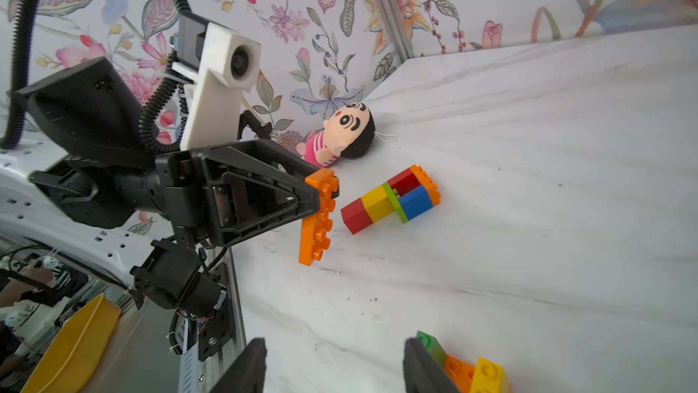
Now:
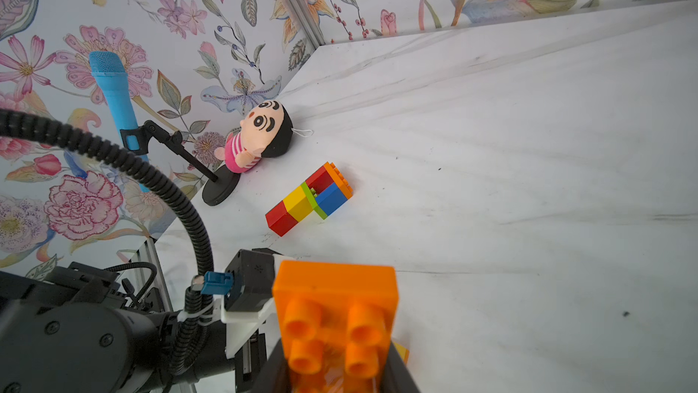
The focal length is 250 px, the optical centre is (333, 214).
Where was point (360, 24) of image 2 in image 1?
[457, 37]
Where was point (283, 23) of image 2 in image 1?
[375, 35]
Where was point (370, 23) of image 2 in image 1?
[469, 35]
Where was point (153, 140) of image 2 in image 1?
[247, 128]
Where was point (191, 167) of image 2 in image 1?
hidden
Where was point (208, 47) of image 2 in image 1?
[304, 53]
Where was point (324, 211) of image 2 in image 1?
[405, 214]
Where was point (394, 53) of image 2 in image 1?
[497, 64]
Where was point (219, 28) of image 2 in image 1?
[317, 36]
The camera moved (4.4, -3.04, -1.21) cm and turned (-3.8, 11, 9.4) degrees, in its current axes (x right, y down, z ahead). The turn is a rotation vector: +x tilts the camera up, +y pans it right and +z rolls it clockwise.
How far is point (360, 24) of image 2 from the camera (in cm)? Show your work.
Same point in image 1: (457, 37)
Lens distortion: small, but non-square pixels can throw off triangulation
Estimated depth ≈ 62.9 cm
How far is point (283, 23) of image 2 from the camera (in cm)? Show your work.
Same point in image 1: (375, 35)
Lens distortion: small, but non-square pixels can throw off triangulation
Estimated depth ≈ 72.6 cm
